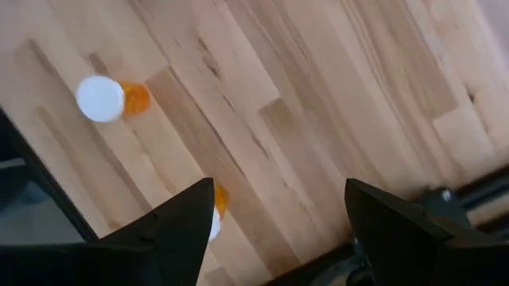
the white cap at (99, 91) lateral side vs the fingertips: left
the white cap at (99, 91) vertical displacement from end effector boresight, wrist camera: up 1.5 cm
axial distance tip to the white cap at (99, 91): 15.9 cm
